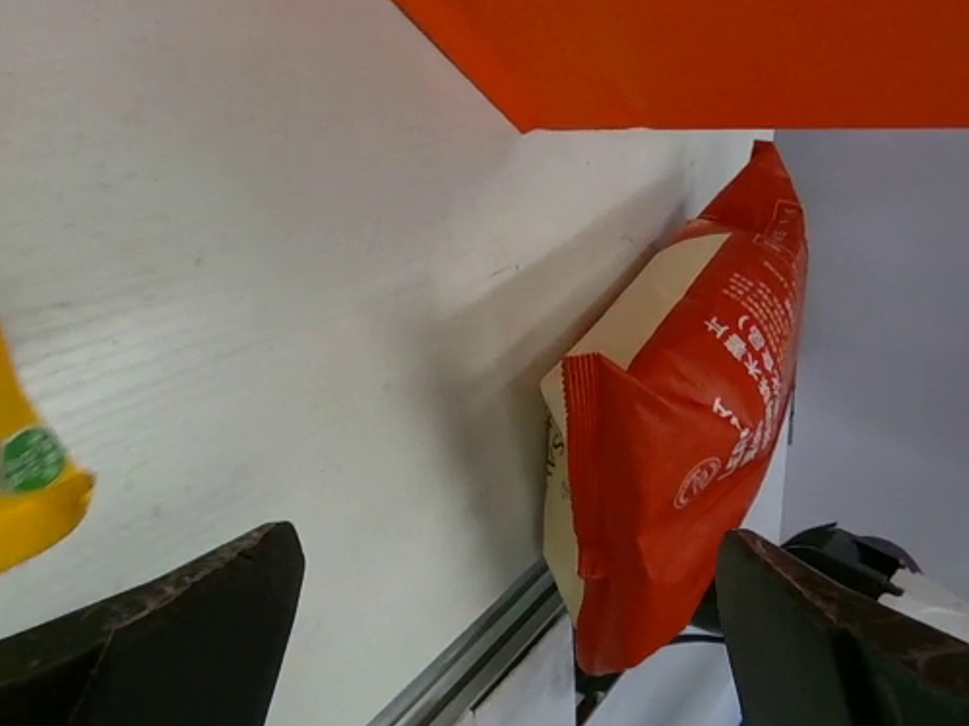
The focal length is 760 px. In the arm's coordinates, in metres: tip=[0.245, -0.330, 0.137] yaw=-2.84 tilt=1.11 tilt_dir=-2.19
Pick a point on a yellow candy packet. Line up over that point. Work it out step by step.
Yellow candy packet: pixel (6, 490)
Where the gripper would land: (149, 448)
Error right in the picture ≈ -0.045 m
Error up in the picture ≈ 0.006 m (measured in the arm's xy plane; from this camera angle, the point appears below the landing spot)
Picture right, in the arm's axes = (cos(yaw), sin(yaw)) = (cos(-2.84), sin(-2.84)) = (-0.955, -0.297)
Picture up, in the arm's axes = (-sin(yaw), cos(yaw)) = (0.297, -0.955)
Move = error right × picture right + error up × picture up = -0.045 × (-0.955, -0.297) + 0.006 × (0.297, -0.955) = (0.045, 0.008) m
New position = tip + move = (0.245, -0.330) + (0.045, 0.008) = (0.290, -0.322) m
Length of the move = √(0.045² + 0.008²) = 0.046 m
Lined up to begin with (within 0.02 m)? 0.046 ≥ 0.02, so no
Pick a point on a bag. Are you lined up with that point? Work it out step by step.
Bag: pixel (669, 397)
Where the gripper would land: (149, 448)
Error right in the picture ≈ 0.153 m
Error up in the picture ≈ -0.005 m (measured in the arm's xy plane; from this camera angle, the point appears above the landing spot)
Picture right, in the arm's axes = (cos(yaw), sin(yaw)) = (cos(-2.84), sin(-2.84)) = (-0.955, -0.297)
Picture up, in the arm's axes = (-sin(yaw), cos(yaw)) = (0.297, -0.955)
Move = error right × picture right + error up × picture up = 0.153 × (-0.955, -0.297) + (-0.005) × (0.297, -0.955) = (-0.148, -0.041) m
New position = tip + move = (0.245, -0.330) + (-0.148, -0.041) = (0.097, -0.371) m
Length of the move = √((-0.148)² + (-0.041)²) = 0.154 m
Lined up (within 0.02 m)? 0.154 ≥ 0.02, so no
